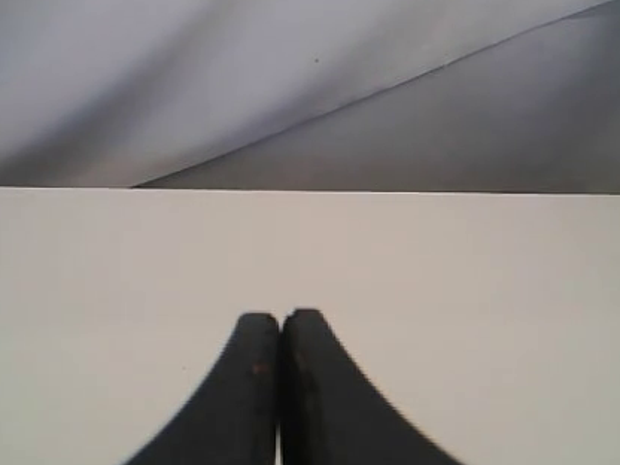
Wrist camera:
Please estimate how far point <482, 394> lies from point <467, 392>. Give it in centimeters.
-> 0.9 centimeters.
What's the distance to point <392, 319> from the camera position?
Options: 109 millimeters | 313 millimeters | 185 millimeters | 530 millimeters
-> 530 millimeters
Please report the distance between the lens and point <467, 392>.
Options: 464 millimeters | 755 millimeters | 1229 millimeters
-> 464 millimeters
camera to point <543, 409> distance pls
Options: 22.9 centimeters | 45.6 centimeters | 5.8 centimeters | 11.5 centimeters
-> 45.6 centimeters
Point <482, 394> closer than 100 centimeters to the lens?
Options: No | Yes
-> Yes
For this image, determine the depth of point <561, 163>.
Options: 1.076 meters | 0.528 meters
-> 1.076 meters
